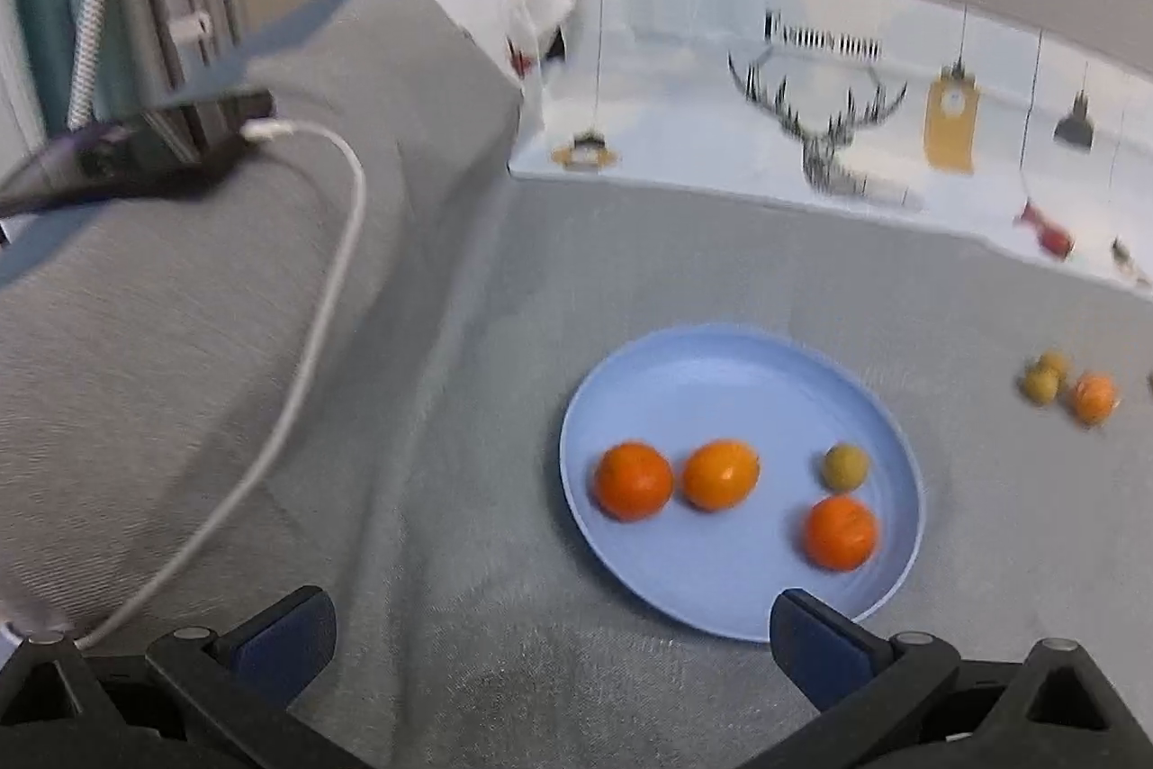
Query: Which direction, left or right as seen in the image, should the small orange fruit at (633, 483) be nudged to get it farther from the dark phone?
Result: right
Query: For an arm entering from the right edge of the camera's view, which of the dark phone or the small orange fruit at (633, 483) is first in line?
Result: the small orange fruit
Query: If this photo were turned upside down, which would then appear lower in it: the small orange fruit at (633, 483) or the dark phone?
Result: the dark phone
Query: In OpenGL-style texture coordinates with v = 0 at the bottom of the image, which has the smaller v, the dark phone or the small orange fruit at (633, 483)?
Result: the small orange fruit
